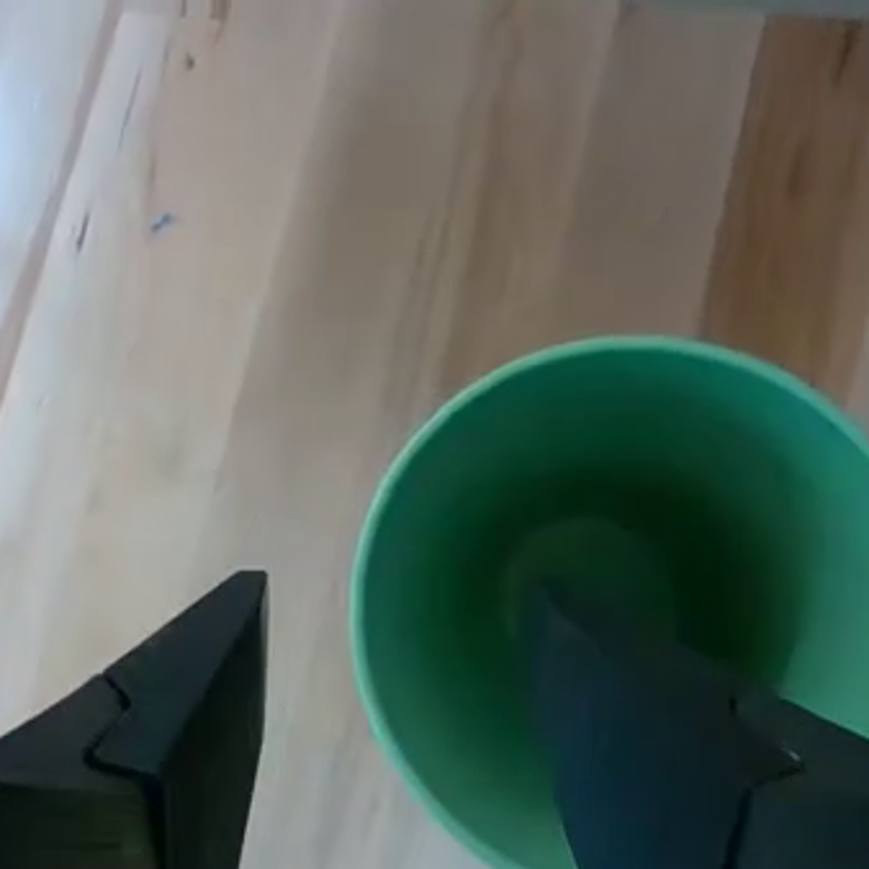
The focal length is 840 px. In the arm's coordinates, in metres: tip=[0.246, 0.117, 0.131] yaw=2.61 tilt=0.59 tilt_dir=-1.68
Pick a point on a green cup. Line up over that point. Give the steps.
Green cup: pixel (638, 466)
Where the gripper would land: (497, 621)
Offset right in the image ~ 0.036 m
Offset up in the image ~ 0.032 m
Image right, in the arm's axes = (cos(yaw), sin(yaw)) = (cos(2.61), sin(2.61)) = (-0.862, 0.507)
Image up, in the arm's axes = (-sin(yaw), cos(yaw)) = (-0.507, -0.862)
Move = offset right * image right + offset up * image up = 0.036 * (-0.862, 0.507) + 0.032 * (-0.507, -0.862) = (-0.047, -0.009) m
Target = tip + move = (0.246, 0.117) + (-0.047, -0.009) = (0.199, 0.108) m
Length of the move = sqrt((-0.047)**2 + (-0.009)**2) = 0.048 m
Lined up to begin with (within 0.02 m)? 0.048 >= 0.02, so no
